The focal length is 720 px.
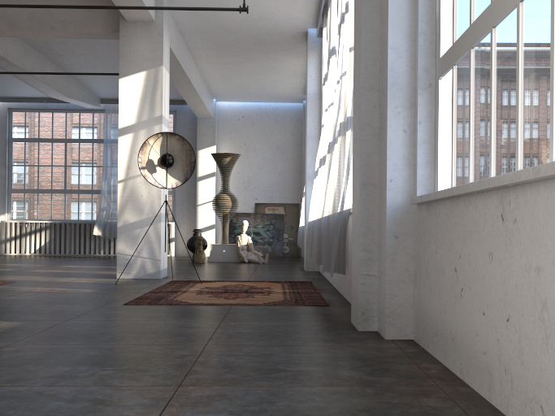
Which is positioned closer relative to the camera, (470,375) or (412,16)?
(470,375)

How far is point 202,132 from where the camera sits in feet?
60.3

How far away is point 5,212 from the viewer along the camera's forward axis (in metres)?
18.7

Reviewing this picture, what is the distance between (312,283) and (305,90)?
8.71 meters

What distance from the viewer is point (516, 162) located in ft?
9.17

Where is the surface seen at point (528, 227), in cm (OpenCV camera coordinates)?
(83, 6, 234)

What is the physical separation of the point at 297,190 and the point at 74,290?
37.1ft

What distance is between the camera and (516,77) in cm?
281

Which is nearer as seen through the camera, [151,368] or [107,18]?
[151,368]

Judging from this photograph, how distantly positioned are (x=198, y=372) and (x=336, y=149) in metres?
3.71

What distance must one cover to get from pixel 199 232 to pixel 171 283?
6.70 meters

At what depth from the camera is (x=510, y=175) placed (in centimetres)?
241

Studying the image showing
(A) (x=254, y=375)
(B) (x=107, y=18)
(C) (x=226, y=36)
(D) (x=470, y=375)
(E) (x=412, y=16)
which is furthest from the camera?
(C) (x=226, y=36)

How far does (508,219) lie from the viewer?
8.37 ft

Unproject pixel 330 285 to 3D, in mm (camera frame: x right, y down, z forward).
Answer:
(645, 946, 8722)

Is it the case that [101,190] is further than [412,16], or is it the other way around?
[101,190]

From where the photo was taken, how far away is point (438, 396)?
2.83 meters

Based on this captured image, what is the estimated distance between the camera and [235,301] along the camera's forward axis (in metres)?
6.67

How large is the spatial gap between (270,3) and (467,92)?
293 inches

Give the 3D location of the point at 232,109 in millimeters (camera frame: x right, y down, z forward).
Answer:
(-1153, -2552, 18776)

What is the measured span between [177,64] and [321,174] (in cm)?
450

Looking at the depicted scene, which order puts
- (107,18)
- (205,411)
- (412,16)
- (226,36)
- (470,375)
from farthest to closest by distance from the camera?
(226,36), (107,18), (412,16), (470,375), (205,411)

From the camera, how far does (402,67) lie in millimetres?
4410
